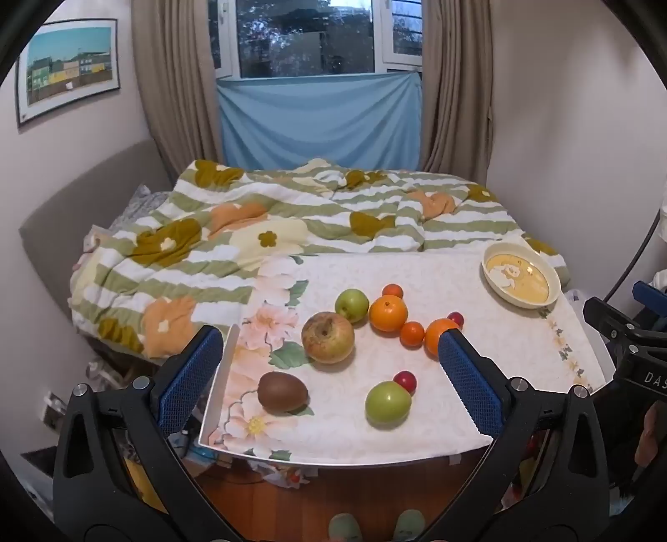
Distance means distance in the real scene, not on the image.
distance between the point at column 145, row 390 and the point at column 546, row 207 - 53.0 inches
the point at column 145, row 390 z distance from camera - 2.3 inches
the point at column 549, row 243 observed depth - 33.9 inches
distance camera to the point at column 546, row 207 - 33.8 inches
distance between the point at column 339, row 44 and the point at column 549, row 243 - 62.2 inches
